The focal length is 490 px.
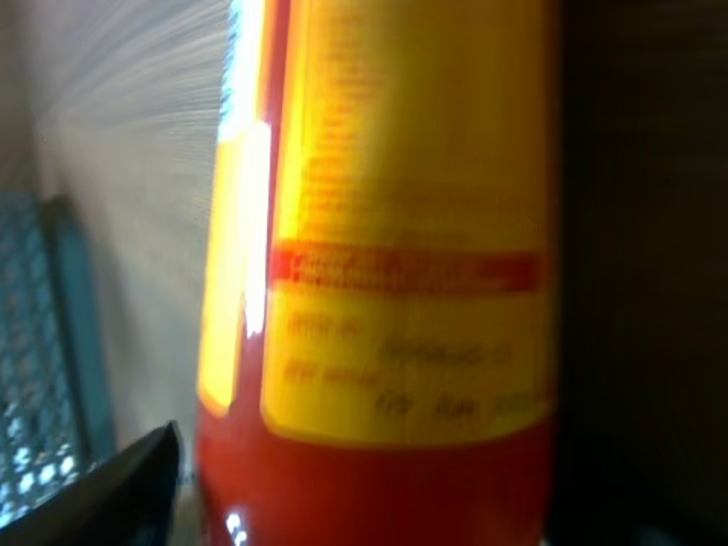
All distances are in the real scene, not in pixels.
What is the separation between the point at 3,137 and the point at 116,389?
1.809ft

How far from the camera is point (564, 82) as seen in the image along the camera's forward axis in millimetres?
84

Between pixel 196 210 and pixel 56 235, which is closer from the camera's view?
pixel 196 210

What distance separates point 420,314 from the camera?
0.206 feet

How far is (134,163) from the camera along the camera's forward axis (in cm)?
31.3

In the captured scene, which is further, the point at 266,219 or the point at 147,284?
the point at 147,284

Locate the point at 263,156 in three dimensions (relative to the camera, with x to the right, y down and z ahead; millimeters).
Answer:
(-14, -16, 68)

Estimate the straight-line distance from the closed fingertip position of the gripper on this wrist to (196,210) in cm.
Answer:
17.3

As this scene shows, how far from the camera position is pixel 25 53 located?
724mm

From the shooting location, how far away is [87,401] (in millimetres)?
570

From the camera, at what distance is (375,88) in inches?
2.43

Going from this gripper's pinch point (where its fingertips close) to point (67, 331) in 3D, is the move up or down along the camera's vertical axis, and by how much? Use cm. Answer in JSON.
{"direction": "down", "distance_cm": 3.0}

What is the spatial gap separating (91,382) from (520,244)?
0.62 metres

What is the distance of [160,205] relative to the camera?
0.922 feet

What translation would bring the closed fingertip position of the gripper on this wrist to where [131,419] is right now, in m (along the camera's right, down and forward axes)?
(-0.222, 0.106, 0.372)

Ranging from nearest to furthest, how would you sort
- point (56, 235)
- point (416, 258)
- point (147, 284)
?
point (416, 258) < point (147, 284) < point (56, 235)

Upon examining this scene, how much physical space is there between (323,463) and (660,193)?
0.06 metres

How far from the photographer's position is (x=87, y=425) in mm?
577

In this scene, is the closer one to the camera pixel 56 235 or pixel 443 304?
pixel 443 304

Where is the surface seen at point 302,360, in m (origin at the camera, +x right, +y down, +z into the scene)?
(-0.008, 0.012, 0.065)

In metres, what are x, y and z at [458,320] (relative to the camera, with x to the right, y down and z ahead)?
(0.012, 0.006, 0.063)

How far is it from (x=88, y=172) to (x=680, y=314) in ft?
1.59

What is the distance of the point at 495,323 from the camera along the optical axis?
0.213ft

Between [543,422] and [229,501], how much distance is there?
1.86 inches

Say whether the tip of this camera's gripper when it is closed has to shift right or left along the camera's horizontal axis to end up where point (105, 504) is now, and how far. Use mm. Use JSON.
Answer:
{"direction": "left", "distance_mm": 35}

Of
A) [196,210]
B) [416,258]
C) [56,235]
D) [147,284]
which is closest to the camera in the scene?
[416,258]
